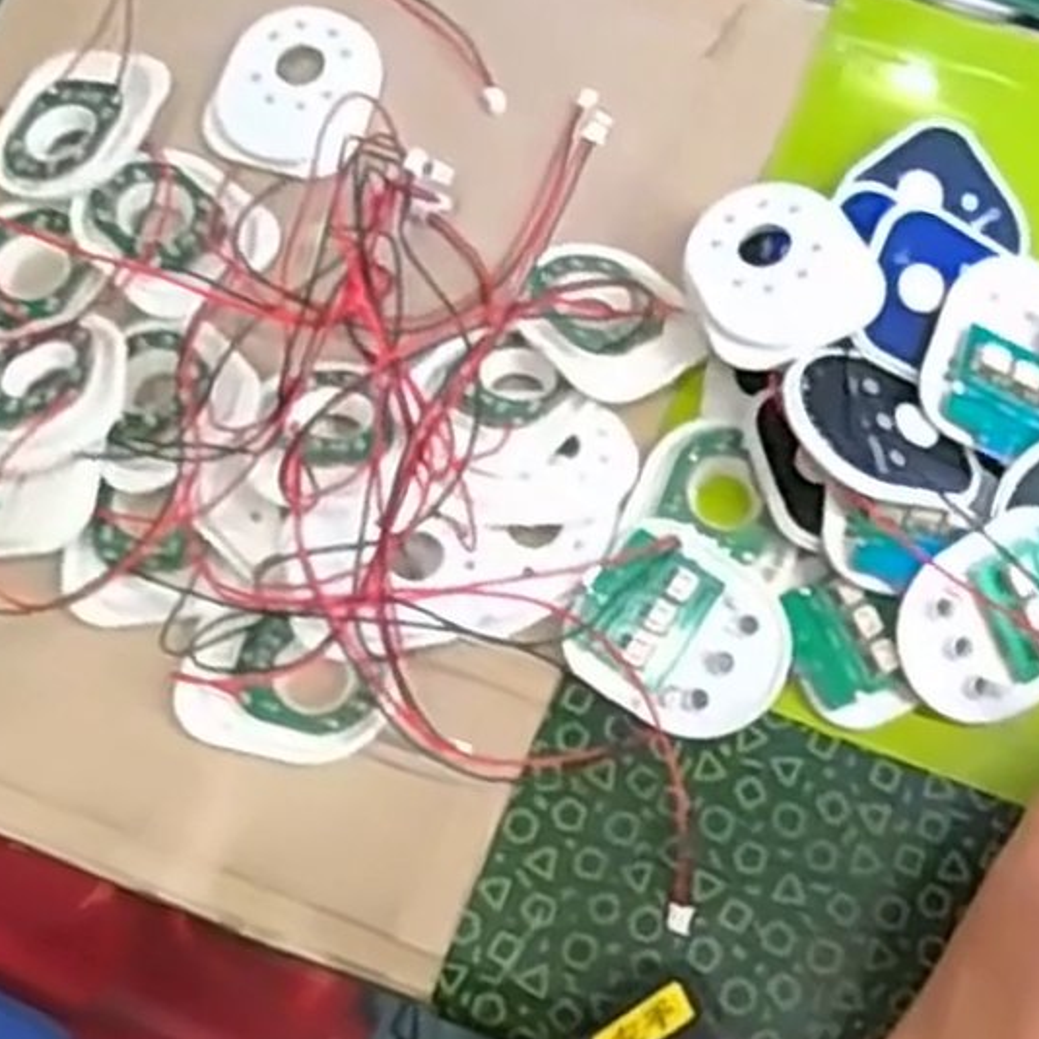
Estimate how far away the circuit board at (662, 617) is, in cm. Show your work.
Endpoints: (594, 572), (774, 701)
True size ~ 5.9 cm
Size in pixels = sqrt((774 - 594)**2 + (701 - 572)**2) = 221 px
Focal length ~ 1460 px
Depth = focal length * true size / size in pixels = 1460 * 5.9 / 221 = 39.0 cm
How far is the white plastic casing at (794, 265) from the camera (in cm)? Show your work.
Endpoints: (701, 323), (869, 246)
True size ~ 5.0 cm
Size in pixels = sqrt((869 - 701)**2 + (323 - 246)**2) = 185 px
Depth = focal length * true size / size in pixels = 1460 * 5.0 / 185 = 39.5 cm
